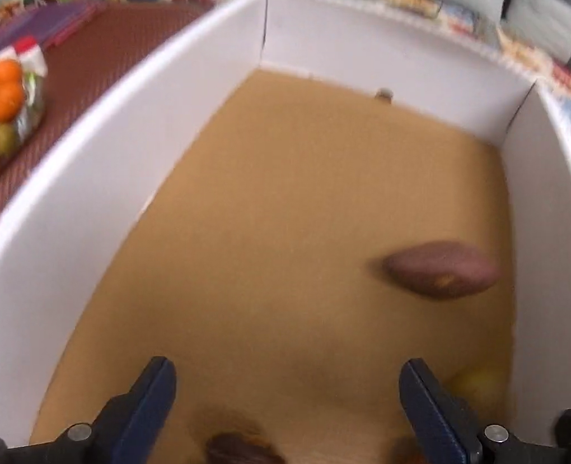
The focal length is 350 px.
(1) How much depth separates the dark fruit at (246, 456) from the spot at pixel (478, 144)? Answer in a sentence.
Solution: The spot at pixel (478, 144) is farther from the camera than the dark fruit at (246, 456) by 0.185 m.
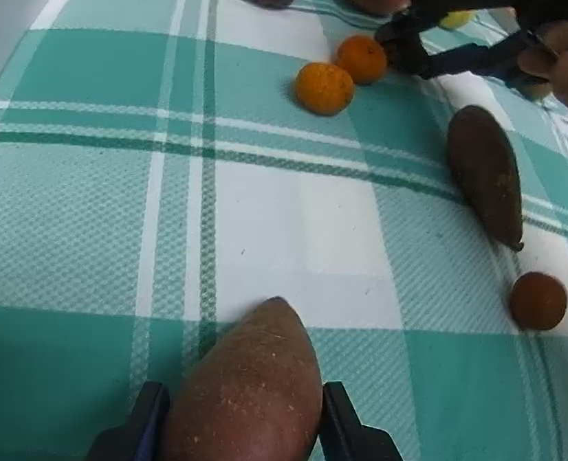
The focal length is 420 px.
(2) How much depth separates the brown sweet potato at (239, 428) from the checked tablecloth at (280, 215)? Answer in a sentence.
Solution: The checked tablecloth at (280, 215) is farther from the camera than the brown sweet potato at (239, 428) by 0.090 m.
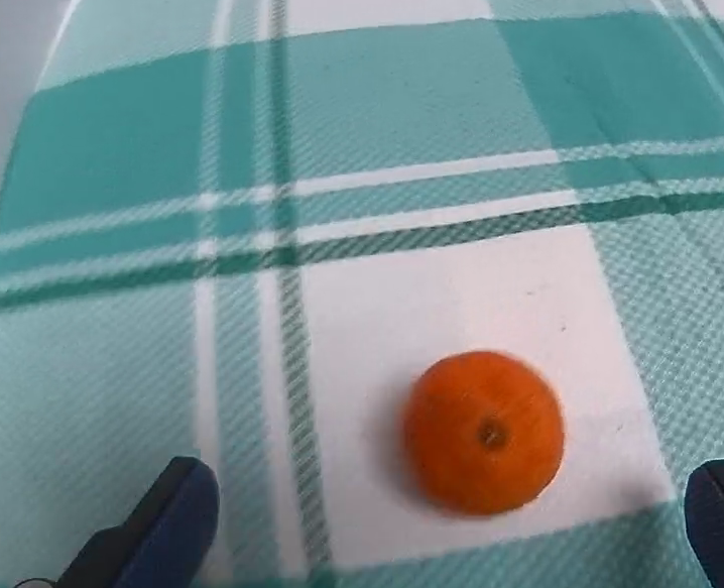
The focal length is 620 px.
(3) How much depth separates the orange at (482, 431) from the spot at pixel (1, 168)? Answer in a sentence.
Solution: The spot at pixel (1, 168) is farther from the camera than the orange at (482, 431) by 0.077 m.
